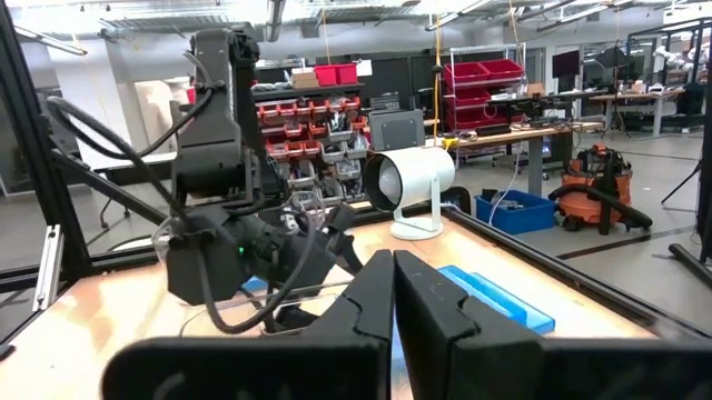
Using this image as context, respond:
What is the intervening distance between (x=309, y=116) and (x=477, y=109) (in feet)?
5.81

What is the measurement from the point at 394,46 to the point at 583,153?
3.02 metres

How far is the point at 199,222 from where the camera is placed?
30.4 cm

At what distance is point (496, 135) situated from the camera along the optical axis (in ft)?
8.01

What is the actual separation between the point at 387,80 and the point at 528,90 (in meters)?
1.64

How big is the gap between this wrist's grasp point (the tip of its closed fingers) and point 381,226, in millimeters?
627

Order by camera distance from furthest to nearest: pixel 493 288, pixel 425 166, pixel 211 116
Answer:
1. pixel 425 166
2. pixel 493 288
3. pixel 211 116

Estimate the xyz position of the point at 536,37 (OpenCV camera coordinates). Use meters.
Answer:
(2.290, -2.121, 4.588)

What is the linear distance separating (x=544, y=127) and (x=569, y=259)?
100.5 centimetres

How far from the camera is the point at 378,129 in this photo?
87.33 inches

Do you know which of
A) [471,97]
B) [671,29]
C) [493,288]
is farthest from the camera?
[671,29]

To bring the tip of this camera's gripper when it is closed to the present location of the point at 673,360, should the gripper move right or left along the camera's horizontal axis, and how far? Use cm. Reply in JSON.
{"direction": "right", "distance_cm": 2.1}

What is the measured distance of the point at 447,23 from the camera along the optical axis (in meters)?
4.57

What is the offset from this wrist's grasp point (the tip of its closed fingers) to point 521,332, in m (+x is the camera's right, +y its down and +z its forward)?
(0.017, 0.003, -0.049)

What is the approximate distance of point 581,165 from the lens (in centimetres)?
245.5

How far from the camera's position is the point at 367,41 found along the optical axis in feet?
15.26

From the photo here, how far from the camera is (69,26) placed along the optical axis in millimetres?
4110

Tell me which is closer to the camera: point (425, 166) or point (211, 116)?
point (211, 116)

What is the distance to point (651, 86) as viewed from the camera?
4456 mm

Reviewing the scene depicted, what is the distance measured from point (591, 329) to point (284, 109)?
1987 millimetres

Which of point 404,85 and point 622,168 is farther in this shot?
point 404,85

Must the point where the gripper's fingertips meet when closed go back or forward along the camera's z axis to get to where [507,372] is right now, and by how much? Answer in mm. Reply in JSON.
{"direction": "back", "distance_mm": 67}

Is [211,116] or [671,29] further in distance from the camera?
[671,29]

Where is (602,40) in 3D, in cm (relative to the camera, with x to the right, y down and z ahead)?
(316.5, -210.0, 462.4)

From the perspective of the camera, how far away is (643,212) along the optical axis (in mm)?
2597

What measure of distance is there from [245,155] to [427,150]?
37.8 cm

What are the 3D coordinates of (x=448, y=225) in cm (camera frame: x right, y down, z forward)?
(17.5, 4.4, 69.7)
